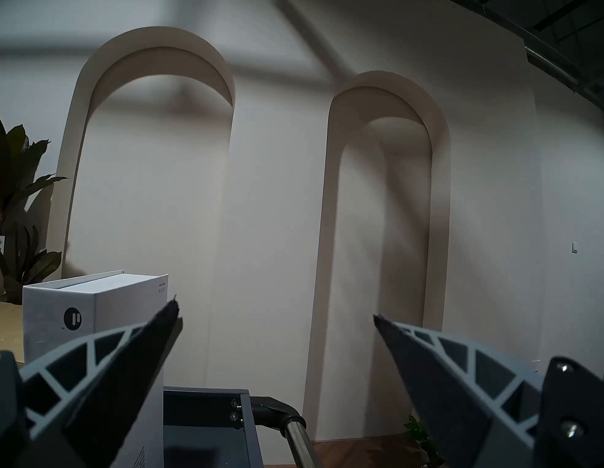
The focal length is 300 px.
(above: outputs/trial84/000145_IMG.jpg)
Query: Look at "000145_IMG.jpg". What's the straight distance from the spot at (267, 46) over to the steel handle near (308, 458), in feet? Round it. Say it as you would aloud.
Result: six feet
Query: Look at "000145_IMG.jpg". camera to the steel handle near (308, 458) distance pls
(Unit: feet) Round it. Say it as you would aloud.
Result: one foot
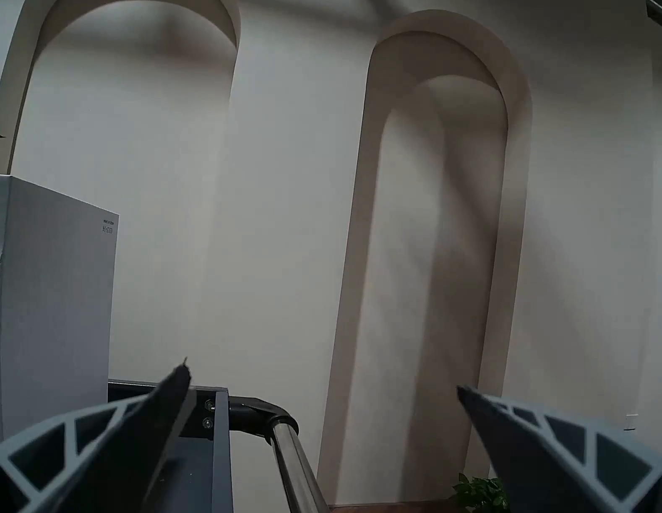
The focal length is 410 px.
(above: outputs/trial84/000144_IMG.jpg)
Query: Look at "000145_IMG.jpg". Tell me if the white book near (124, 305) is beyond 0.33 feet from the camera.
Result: yep
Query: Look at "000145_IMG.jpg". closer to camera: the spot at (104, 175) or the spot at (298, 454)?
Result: the spot at (298, 454)
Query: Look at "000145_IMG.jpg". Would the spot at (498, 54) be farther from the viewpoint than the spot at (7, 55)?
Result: yep
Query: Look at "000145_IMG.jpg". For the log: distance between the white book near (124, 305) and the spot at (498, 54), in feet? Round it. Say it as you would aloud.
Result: nine feet
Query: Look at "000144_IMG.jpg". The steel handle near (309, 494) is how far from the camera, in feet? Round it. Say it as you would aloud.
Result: one foot
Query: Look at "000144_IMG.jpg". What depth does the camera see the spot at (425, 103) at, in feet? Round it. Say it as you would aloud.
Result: six feet
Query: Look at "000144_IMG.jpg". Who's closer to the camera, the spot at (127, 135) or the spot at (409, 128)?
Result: the spot at (127, 135)
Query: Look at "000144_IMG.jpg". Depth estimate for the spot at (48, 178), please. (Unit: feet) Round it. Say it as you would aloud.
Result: five feet
